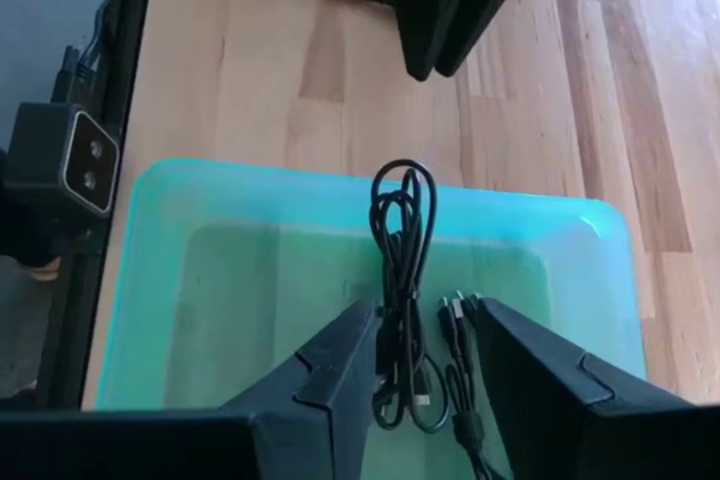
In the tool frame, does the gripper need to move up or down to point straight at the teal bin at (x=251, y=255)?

down

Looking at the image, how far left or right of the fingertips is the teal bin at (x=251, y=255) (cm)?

left 9.4

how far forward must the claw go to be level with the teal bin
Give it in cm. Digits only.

14.1

